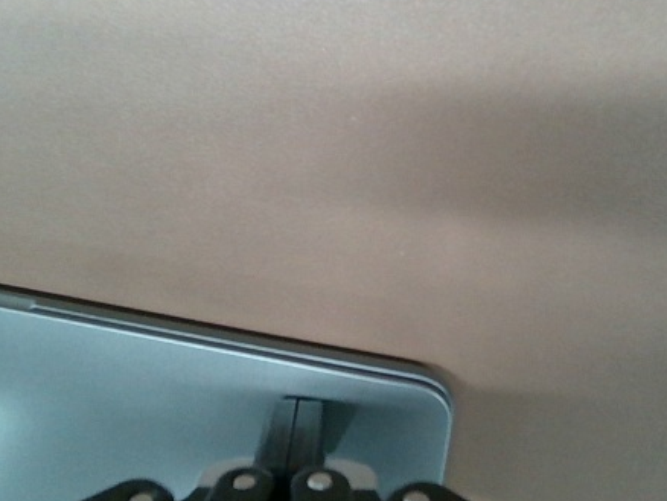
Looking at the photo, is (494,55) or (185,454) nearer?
(494,55)

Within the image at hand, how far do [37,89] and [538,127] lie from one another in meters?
0.133

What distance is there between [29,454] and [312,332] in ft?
0.361

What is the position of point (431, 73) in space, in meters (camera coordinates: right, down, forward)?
(0.023, -0.042, 0.137)

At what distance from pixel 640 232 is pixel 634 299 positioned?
17mm

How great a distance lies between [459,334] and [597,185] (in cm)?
5.2

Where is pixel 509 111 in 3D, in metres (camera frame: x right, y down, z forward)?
(0.041, -0.032, 0.136)

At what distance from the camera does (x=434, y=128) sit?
0.141 metres

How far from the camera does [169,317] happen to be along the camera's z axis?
0.583ft

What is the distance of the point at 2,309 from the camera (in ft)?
0.592

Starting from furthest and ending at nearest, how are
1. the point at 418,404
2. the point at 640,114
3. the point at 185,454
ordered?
the point at 185,454 → the point at 418,404 → the point at 640,114

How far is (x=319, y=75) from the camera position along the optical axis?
14.3cm

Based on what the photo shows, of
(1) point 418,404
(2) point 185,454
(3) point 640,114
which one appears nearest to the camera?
(3) point 640,114

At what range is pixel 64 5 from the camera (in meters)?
0.151

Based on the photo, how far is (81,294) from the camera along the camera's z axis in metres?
0.180

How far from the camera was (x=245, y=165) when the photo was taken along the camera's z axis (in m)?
0.155

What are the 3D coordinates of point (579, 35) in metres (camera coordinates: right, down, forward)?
(0.054, -0.047, 0.127)

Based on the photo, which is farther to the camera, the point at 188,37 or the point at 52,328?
the point at 52,328

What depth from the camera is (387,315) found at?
0.160 metres

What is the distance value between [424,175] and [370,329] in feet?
0.149

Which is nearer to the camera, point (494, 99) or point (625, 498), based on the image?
point (494, 99)

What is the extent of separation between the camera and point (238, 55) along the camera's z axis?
14.5 centimetres
